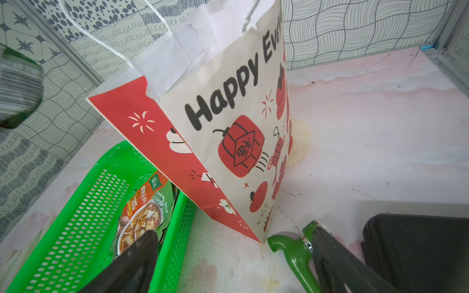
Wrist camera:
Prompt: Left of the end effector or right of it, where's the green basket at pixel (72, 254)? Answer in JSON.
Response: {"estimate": "left"}

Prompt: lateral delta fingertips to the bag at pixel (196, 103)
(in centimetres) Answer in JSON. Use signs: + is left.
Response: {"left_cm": 2.2}

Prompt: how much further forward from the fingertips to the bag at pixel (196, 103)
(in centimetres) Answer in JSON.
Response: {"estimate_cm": 3.5}

